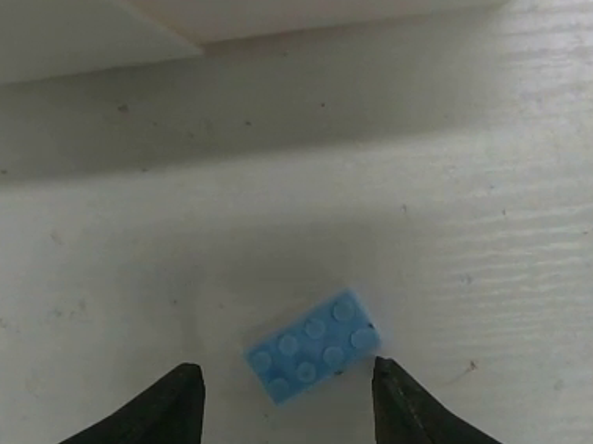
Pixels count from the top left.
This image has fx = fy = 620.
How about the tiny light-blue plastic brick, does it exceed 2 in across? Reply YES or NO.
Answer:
NO
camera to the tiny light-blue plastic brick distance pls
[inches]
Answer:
roughly 6.1 in
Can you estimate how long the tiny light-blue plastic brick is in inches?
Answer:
roughly 1.2 in
